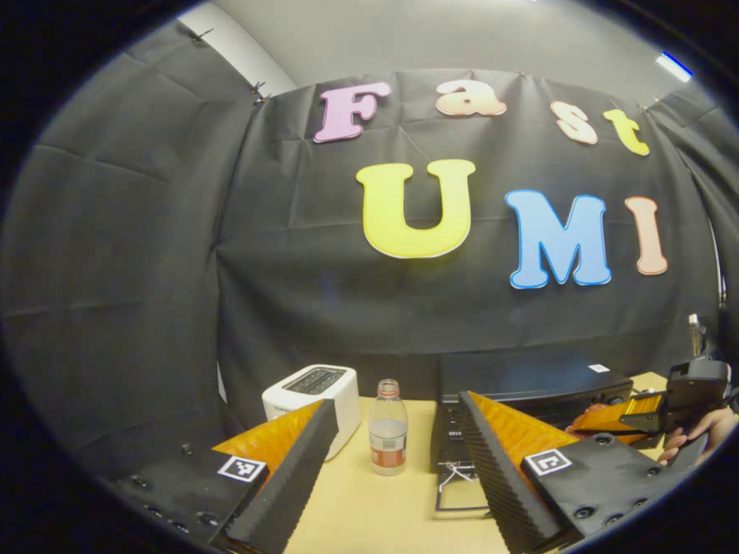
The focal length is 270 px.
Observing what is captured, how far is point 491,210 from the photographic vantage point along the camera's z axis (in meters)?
0.673

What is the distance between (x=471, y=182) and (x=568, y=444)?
0.780 m

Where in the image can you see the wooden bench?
(387,517)

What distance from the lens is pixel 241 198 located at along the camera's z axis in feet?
2.722

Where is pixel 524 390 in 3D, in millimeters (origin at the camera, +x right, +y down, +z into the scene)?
(241, 203, 329)

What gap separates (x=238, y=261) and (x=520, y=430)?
881mm

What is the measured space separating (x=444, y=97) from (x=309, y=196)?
66.3 centimetres

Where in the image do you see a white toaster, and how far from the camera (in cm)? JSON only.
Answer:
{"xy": [311, 390], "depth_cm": 44.0}

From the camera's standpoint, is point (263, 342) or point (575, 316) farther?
point (263, 342)

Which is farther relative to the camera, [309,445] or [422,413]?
[422,413]

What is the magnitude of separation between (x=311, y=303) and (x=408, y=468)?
0.558 m

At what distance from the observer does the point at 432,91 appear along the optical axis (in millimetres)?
755

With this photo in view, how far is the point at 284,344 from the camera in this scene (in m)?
0.785

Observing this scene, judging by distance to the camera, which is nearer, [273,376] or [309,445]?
[309,445]

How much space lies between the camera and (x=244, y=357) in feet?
2.622

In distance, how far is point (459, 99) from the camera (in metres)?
0.732

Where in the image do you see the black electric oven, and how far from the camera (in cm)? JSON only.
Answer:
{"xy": [532, 381], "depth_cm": 35.2}

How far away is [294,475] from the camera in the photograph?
6.9 centimetres

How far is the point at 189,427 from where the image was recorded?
54.2 cm

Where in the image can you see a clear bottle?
(387, 428)

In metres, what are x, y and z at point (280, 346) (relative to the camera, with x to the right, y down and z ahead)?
(-0.286, 0.248, 0.788)
